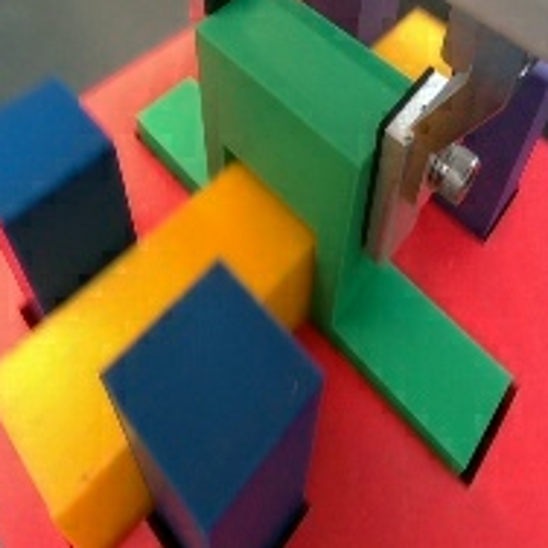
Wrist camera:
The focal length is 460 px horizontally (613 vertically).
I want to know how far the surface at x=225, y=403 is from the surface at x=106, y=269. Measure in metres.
0.069
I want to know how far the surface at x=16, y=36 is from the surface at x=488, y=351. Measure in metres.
0.341
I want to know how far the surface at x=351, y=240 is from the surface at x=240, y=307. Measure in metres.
0.042
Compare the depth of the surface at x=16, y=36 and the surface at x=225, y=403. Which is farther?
surface at x=16, y=36
